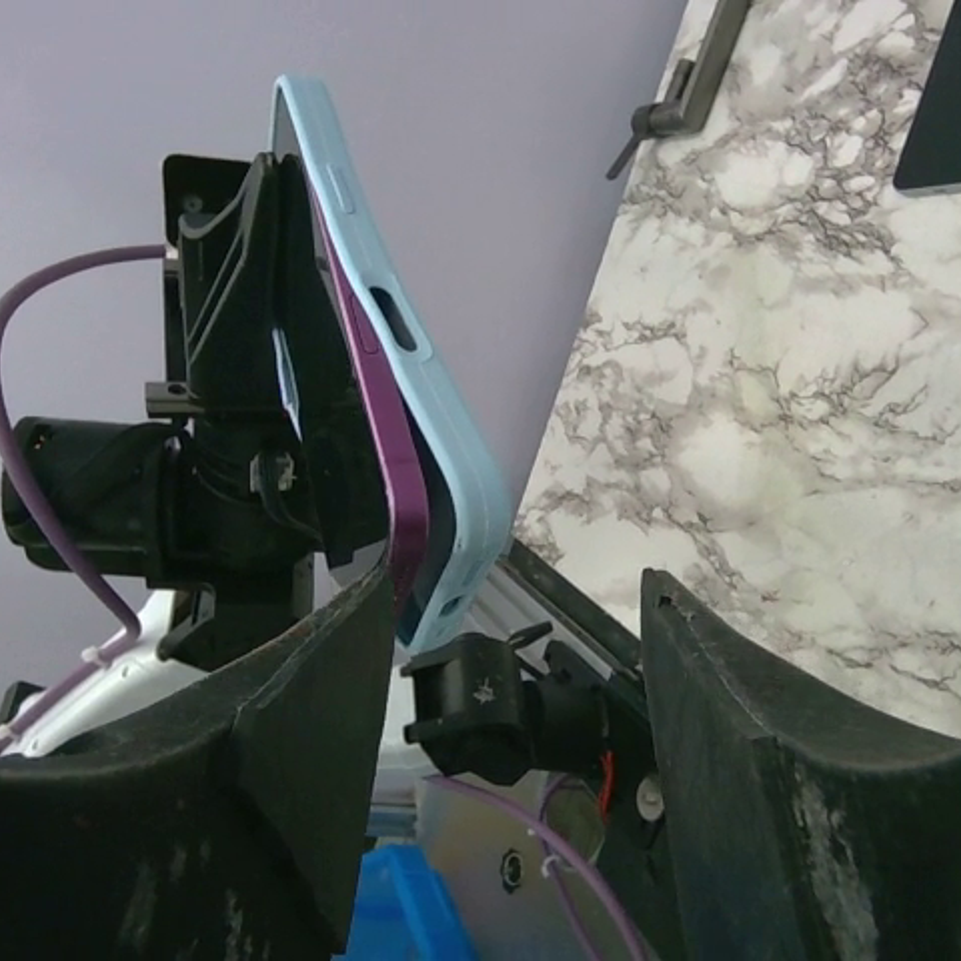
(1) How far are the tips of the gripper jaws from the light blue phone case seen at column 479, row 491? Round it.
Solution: 0.02 m.
